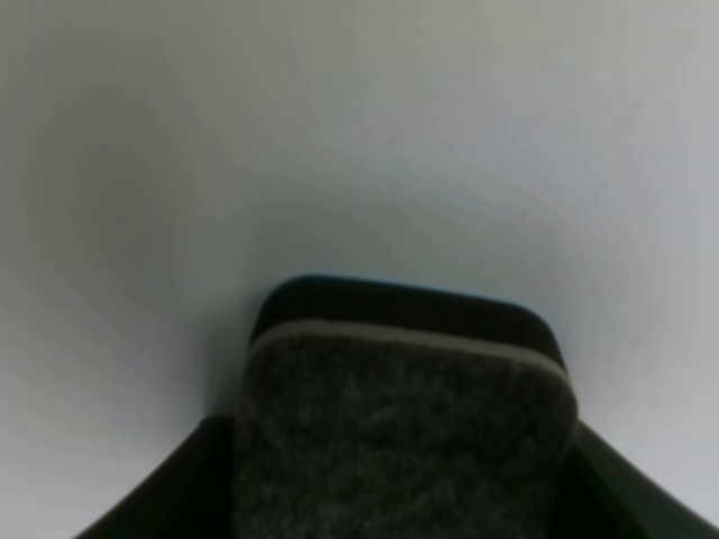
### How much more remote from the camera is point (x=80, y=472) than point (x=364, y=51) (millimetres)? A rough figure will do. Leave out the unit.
31

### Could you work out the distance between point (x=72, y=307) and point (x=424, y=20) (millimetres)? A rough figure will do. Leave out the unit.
64

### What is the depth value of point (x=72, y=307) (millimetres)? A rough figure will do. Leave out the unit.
102

